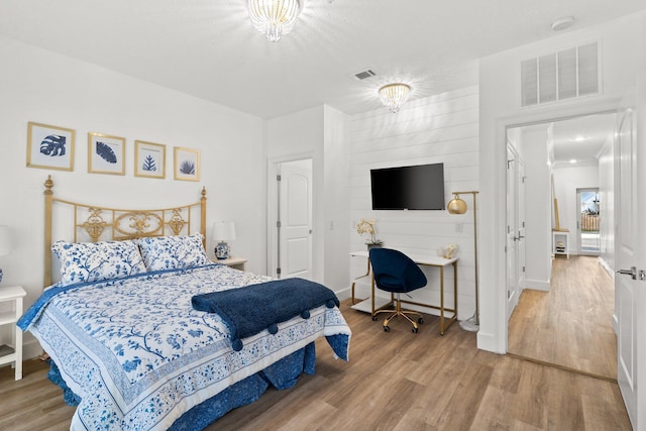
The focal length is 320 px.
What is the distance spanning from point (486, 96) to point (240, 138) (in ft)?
10.4

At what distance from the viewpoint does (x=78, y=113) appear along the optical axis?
10.3 ft

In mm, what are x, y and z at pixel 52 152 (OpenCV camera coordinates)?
(-2507, -581, 2979)

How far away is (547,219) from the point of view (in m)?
5.14

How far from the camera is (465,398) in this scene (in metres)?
2.23

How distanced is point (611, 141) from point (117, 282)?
7.59 meters

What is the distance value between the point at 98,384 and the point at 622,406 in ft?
10.2

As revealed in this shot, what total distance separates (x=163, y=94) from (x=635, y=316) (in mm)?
4566

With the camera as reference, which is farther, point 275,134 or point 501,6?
point 275,134

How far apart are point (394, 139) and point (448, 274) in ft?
6.14

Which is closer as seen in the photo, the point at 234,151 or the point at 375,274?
the point at 375,274

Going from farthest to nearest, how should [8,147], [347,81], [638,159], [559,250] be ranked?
[559,250] → [347,81] → [8,147] → [638,159]

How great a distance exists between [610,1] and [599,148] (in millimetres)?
6779

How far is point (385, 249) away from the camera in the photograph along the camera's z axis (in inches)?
137

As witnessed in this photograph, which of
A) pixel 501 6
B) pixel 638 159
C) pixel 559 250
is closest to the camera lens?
pixel 638 159

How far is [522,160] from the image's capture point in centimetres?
508

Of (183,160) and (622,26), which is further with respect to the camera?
(183,160)

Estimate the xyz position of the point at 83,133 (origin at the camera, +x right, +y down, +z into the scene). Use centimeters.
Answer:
(-236, -81, 316)

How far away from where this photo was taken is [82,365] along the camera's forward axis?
5.41ft

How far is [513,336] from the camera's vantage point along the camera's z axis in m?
3.32

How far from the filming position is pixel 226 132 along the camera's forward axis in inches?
175

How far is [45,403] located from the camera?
2166 mm

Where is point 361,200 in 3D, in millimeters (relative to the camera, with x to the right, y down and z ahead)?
(567, -221, 4680)
